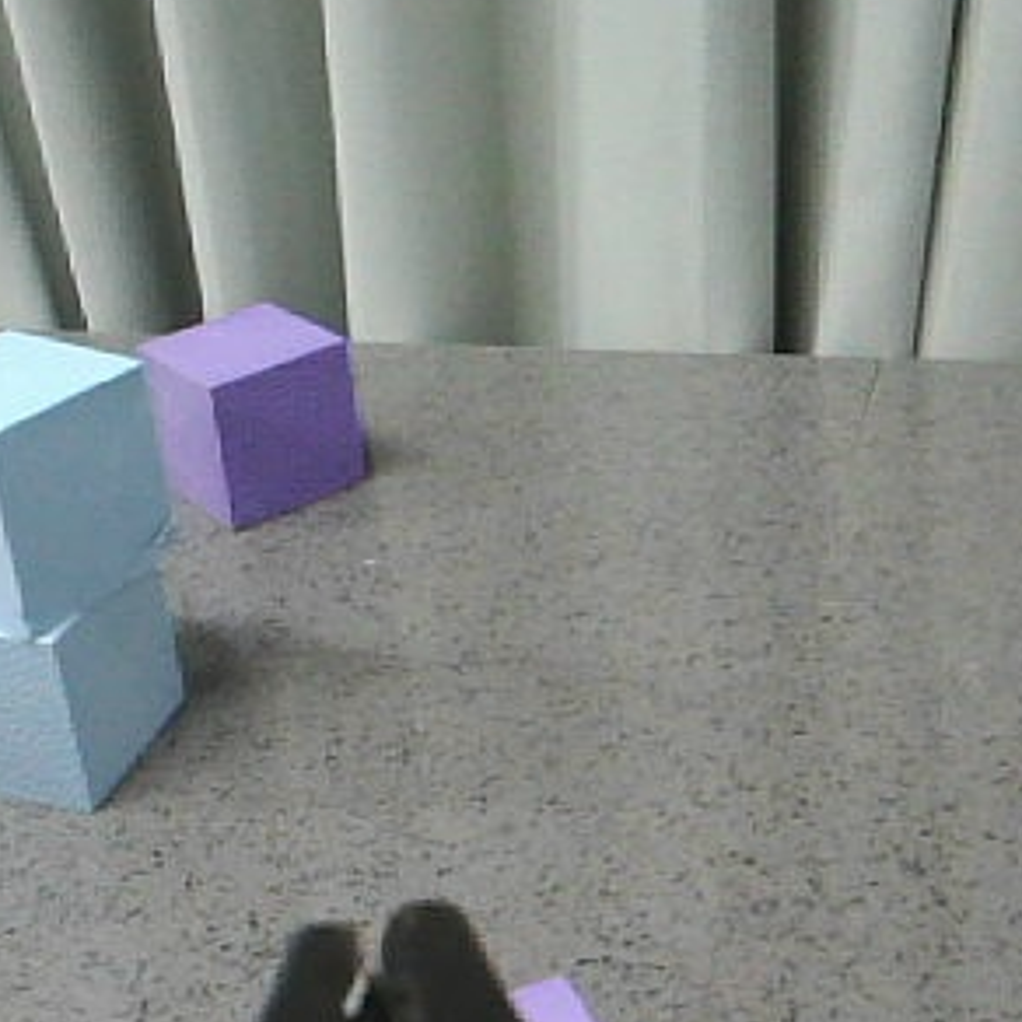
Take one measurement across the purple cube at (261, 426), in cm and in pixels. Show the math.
True span ≈ 7.9 cm
Opposite edges: (234, 314), (283, 511)
Span in pixels = sqrt((283 - 234)^2 + (511 - 314)^2) = 203 px
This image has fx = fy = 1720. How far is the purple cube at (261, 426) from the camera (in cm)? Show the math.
Depth = focal length * true span / span in pixels = 1720 * 7.9 / 203 = 66.9 cm
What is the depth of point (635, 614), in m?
0.57
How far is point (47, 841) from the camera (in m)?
0.49
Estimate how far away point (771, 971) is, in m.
0.42
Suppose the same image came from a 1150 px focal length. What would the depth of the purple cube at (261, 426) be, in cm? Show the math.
Depth = focal length * true span / span in pixels = 1150 * 7.9 / 203 = 44.8 cm
